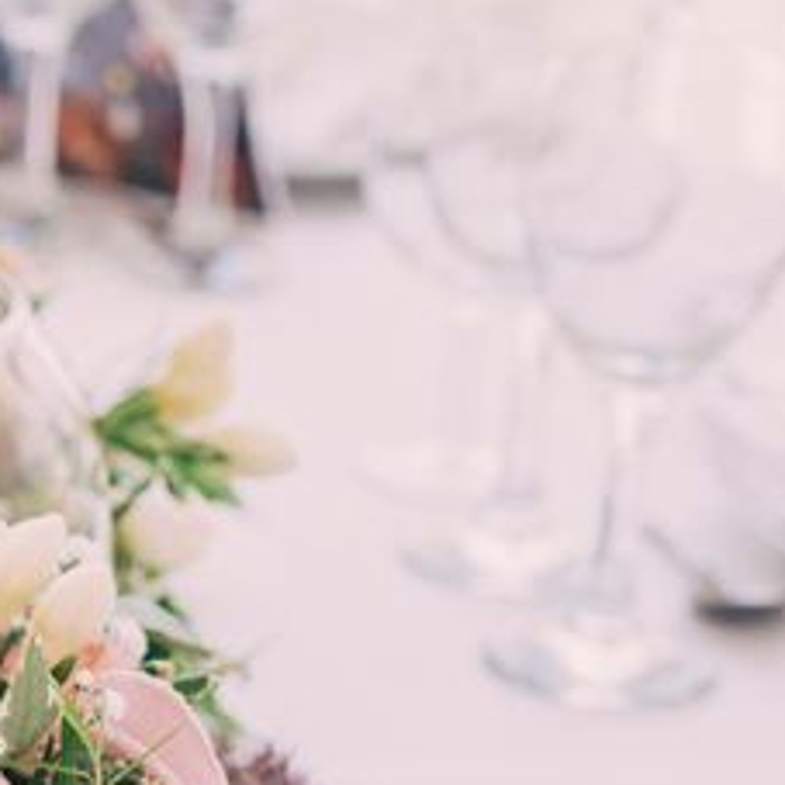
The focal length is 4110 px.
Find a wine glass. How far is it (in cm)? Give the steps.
Pixel: (651, 302)
Opposite edges: (589, 703), (693, 25)
Span in the image = √((693 − 589)² + (703 − 25)²) = 686 px
Real span ≈ 19.4 cm
Distance from the camera = focal length × real span / span in the image = 4110 × 19.4 / 686 = 116.2 cm
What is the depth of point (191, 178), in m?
1.468
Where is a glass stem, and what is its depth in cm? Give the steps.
Pixel: (620, 516)
Opposite edges: (603, 631), (638, 389)
Span in the image = √((638 − 603)² + (631 − 389)²) = 245 px
Real span ≈ 7.0 cm
Distance from the camera = focal length × real span / span in the image = 4110 × 7.0 / 245 = 117.4 cm
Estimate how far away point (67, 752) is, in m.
0.859
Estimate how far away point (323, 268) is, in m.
1.486
